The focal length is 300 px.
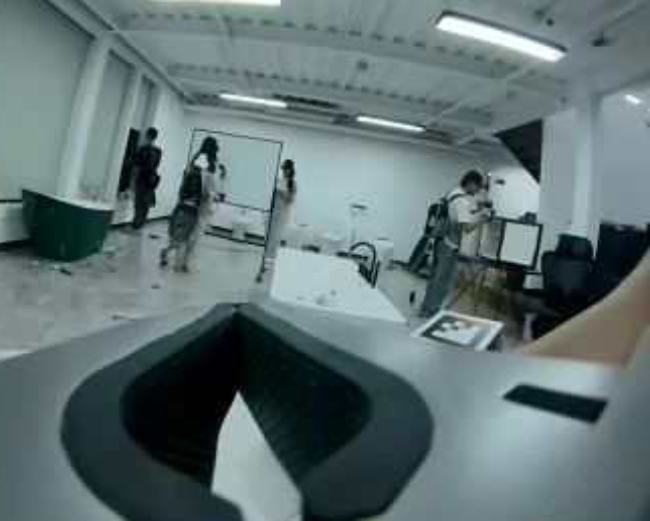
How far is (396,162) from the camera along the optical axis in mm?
4836

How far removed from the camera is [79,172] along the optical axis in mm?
2945

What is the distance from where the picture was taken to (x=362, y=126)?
4505 millimetres

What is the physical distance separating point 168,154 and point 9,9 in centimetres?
315.3

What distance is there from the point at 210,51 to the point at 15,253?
3.58m

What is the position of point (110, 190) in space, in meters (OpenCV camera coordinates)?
(-3.281, -0.910, 3.850)

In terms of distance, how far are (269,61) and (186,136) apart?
1.85m

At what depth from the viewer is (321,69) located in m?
3.71

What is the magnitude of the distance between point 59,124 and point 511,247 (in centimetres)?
546.0

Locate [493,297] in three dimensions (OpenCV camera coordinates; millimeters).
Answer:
(2680, 691, 5039)

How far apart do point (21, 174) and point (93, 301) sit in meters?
1.81

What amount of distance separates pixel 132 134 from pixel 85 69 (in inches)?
55.06

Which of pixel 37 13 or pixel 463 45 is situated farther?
pixel 463 45

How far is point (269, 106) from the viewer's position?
4.18 metres

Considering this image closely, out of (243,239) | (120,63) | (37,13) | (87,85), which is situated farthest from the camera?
(243,239)

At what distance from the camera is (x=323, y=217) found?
492.3 centimetres

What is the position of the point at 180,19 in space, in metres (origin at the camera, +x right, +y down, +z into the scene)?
(-1.601, -2.817, 2.536)

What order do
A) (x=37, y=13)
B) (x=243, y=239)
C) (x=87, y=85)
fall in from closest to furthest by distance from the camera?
(x=37, y=13)
(x=87, y=85)
(x=243, y=239)

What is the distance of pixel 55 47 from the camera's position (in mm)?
1892

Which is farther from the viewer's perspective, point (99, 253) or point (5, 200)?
point (99, 253)

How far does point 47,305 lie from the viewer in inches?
67.94

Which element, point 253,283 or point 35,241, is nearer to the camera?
point 35,241

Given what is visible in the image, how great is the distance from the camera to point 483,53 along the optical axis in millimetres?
2952
